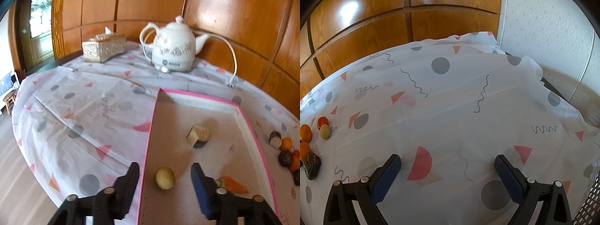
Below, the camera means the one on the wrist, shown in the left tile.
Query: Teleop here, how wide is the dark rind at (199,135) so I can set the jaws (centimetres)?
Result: 3.7 centimetres
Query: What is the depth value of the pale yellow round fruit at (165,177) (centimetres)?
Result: 14.1 centimetres
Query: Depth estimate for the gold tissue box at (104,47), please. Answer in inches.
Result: 14.9 inches
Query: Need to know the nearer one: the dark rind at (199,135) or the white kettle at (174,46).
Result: the dark rind
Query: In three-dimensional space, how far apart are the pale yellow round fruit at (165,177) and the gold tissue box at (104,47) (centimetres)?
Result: 49.0 centimetres
